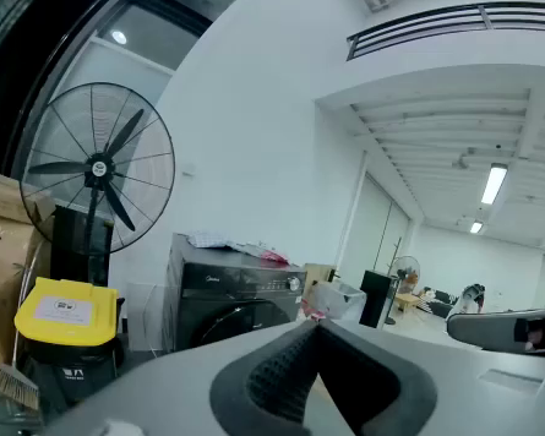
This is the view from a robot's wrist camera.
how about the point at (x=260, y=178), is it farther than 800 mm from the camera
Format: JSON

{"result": true}

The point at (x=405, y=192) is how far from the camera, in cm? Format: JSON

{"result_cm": 330.2}

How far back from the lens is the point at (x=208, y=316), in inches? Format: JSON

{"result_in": 25.0}

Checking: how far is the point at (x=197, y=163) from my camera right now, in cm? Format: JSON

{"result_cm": 124.8}

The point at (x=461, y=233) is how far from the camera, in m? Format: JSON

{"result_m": 3.570}

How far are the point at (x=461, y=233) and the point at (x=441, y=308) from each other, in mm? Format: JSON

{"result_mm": 2303}

